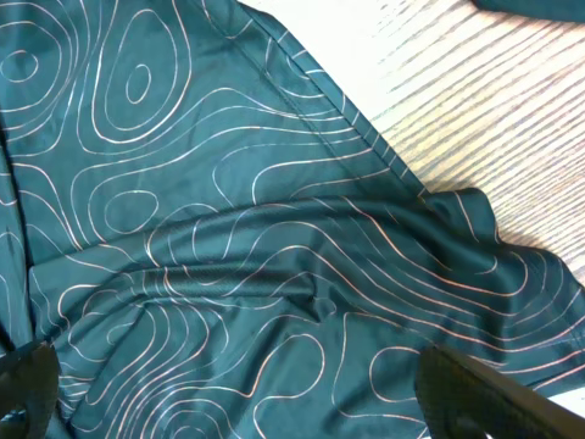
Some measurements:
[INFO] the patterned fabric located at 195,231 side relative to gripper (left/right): left
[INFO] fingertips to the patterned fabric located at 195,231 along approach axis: 17 cm
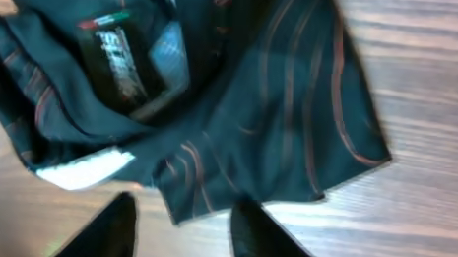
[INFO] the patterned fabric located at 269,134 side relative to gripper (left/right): right
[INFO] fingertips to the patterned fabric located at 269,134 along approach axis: 10 cm
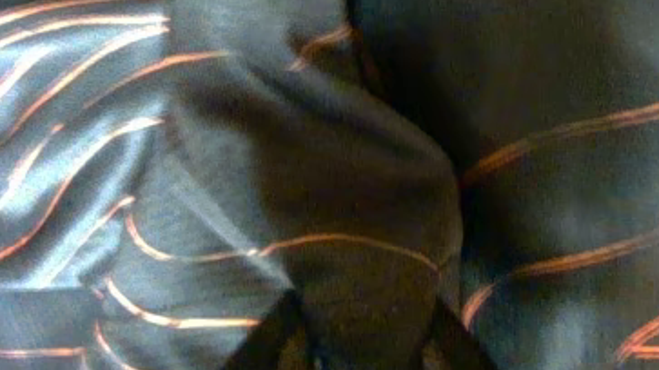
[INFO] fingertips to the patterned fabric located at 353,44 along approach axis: 2 cm
